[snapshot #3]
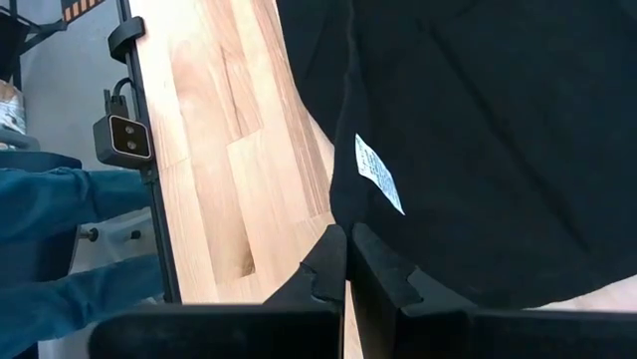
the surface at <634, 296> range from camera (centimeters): 21.0
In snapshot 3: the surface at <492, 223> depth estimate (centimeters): 23.2
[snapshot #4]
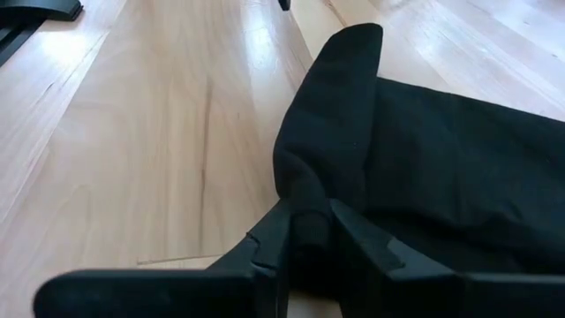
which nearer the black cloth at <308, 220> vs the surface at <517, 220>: black cloth at <308, 220>
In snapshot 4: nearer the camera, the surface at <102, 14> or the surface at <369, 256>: surface at <369, 256>
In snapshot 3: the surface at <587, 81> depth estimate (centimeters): 22.8
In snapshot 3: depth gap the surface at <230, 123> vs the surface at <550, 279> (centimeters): 11.8
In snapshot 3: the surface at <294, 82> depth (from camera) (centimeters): 31.5
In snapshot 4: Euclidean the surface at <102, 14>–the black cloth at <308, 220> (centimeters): 20.7
